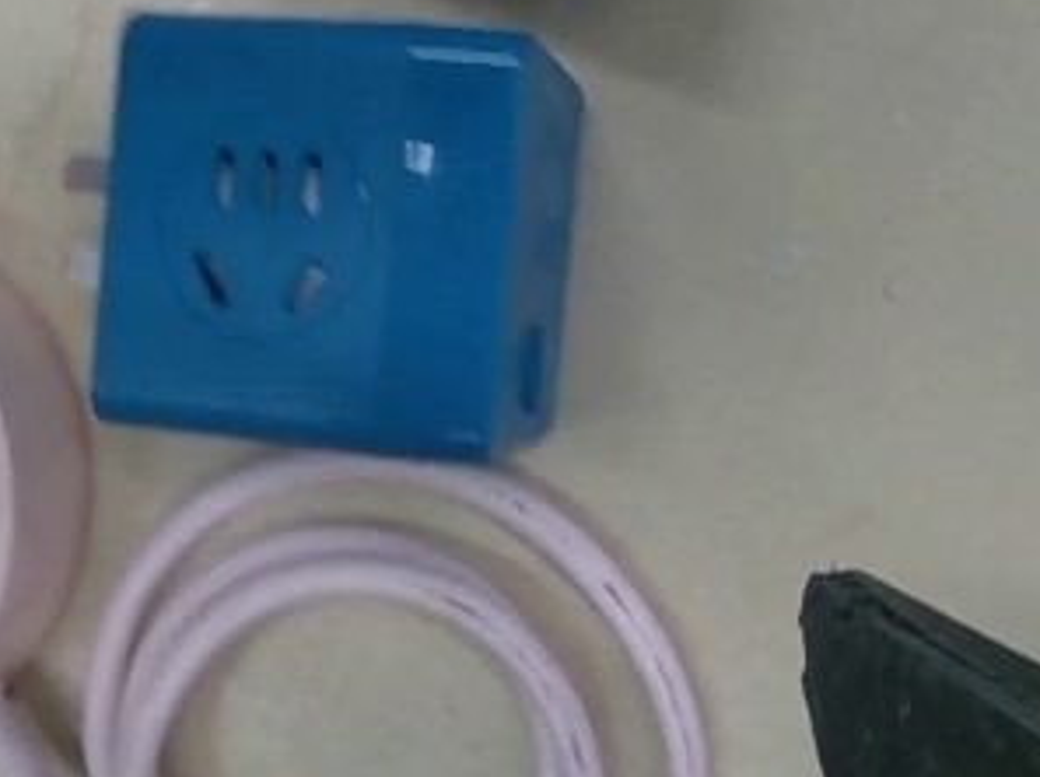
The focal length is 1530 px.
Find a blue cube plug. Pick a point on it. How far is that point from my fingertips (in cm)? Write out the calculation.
Where the fingertips would meet: at (359, 626), depth ~ 14.8 cm
Blue cube plug: at (344, 152), depth ~ 20.5 cm
Ahead = object depth - fingertip depth = 20.5 - 14.8 = 5.7 cm
Right of the fingertips ~ -0.3 cm
Down from the fingertips ~ -5.4 cm
Total distance = sqrt(ahead**2 + right**2 + down**2) = sqrt(5.7**2 + (-0.3)**2 + (-5.4)**2) = 7.9 cm
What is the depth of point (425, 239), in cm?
20.3
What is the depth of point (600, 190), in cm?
25.5
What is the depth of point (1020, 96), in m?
0.238
